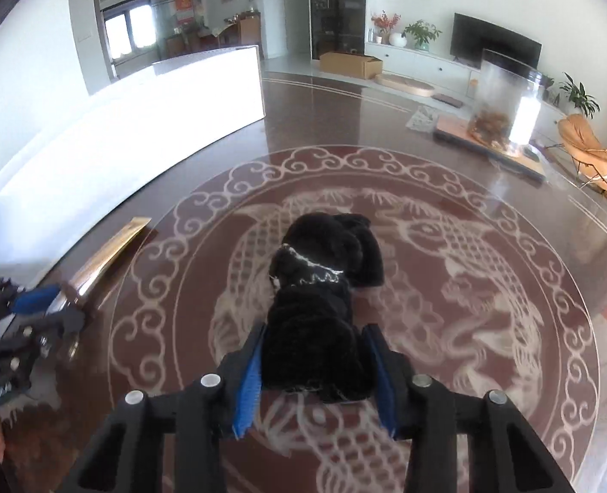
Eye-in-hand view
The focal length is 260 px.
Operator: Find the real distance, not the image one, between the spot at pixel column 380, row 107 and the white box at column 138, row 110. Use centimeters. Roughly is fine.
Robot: approximately 30 centimeters
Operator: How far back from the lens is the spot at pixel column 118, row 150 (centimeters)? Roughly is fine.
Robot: approximately 19 centimeters
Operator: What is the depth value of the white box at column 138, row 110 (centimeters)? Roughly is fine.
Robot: approximately 19 centimeters
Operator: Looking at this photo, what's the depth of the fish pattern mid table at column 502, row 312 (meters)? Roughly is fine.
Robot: approximately 0.12 meters
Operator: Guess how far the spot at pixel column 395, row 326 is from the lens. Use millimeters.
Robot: approximately 122 millimeters
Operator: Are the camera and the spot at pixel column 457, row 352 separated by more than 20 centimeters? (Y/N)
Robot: N
